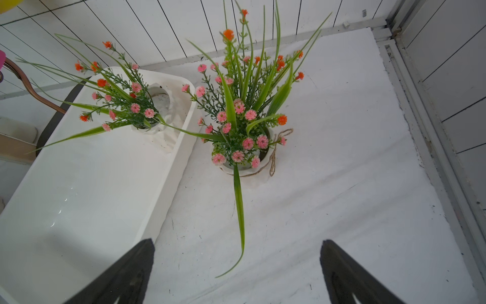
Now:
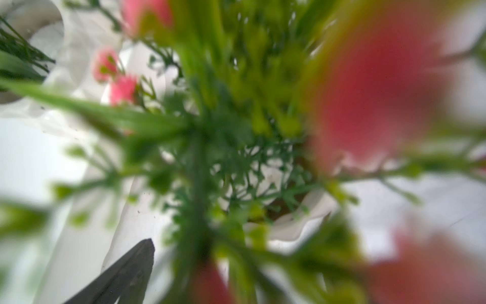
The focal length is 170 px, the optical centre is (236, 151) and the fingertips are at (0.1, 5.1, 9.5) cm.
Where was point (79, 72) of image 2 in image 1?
[172, 118]
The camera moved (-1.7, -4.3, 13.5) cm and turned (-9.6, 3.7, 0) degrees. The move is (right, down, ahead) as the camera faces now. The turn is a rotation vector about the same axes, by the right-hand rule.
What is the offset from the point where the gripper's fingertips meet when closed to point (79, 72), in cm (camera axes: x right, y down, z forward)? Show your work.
Same point in image 1: (172, 118)
Lens distortion: small
Without the rotation = (172, 118) rotated by (9.6, -3.7, 0) degrees = (156, 86)
Parallax in x = 156 - 79 = 77 px
Pixels from centre = 156 - 236 = -80 px
Depth = (focal length × move right - pixels from centre × move ahead) / parallax = (170 × (-1.7) - (-80) × 13.5) / 77 = (-289 - (-1080)) / 77 = 791 / 77 = 10.3 cm
Right of the camera ≈ -9.5 cm
Down from the camera ≈ -4.5 cm
Offset = (right, down, depth) - fingertips = (-9.5, -4.5, 10.3) - (0.1, 5.1, 9.5) = (-9.6, -9.6, 0.8) cm
If I closed now, would that point be between the fingertips? no
